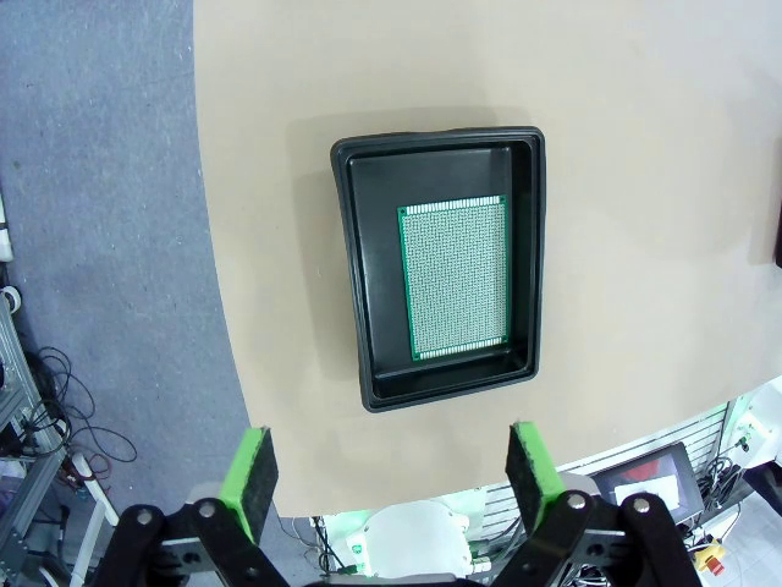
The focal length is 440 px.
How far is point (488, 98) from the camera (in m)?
0.28
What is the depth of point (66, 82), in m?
0.86
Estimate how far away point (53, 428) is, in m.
1.10
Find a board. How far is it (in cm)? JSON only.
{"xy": [455, 279], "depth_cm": 32.1}
